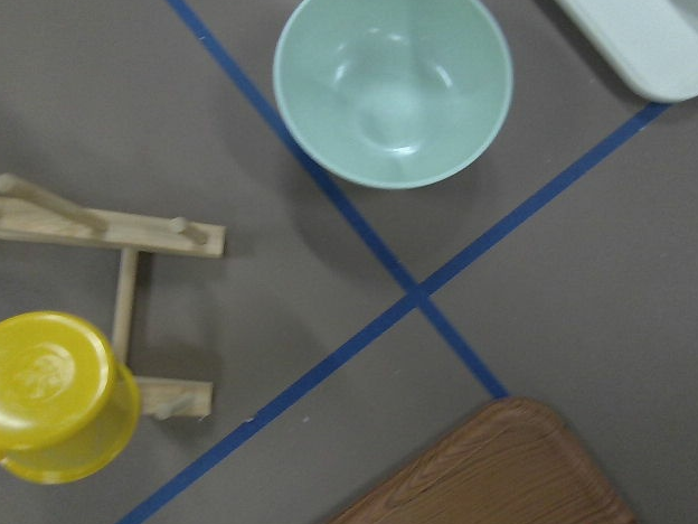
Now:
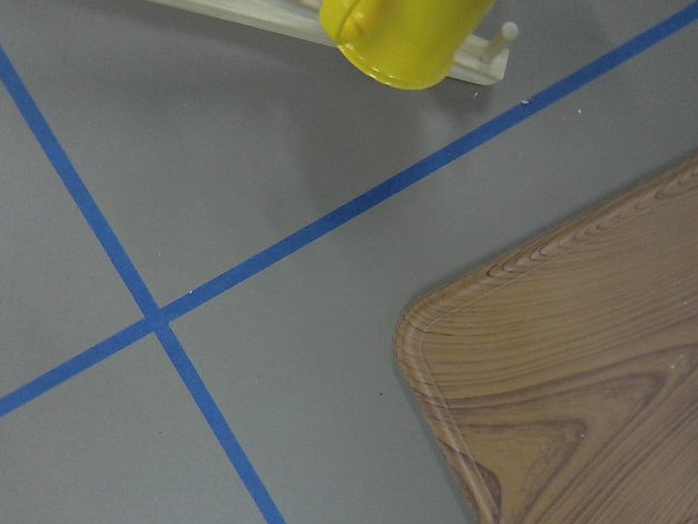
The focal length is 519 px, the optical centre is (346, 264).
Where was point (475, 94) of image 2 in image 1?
[200, 420]
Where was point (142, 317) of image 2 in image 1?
out of view
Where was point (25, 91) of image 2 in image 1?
out of view
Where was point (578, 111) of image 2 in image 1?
[304, 420]
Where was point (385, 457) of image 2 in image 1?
out of view
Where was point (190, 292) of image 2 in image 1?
out of view
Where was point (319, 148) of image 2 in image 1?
[60, 492]
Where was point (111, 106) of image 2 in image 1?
out of view
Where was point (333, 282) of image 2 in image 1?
out of view
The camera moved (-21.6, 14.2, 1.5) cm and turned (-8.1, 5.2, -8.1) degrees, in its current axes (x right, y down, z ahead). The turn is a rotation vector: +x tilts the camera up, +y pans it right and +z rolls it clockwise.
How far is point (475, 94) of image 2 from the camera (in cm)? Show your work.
In image 1: (200, 420)
Lens distortion: small
Corrected for the turn = (200, 420) rotated by (8.1, -5.2, 8.1) degrees = (137, 321)
Shift in x = 137 − 475 = -338 px
Pixels from centre = 137 − 346 = -209 px
Depth = (focal length × move right − pixels from centre × move ahead) ÷ shift = (519 × (-21.6) − (-209) × 1.5) ÷ (-338) = (-11210.4 − (-313.5)) ÷ (-338) = -10896.9 ÷ (-338) = 32.2 cm
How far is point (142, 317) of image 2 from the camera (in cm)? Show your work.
In image 1: out of view, so can't triangulate
Estimated depth ≈ 31.6 cm
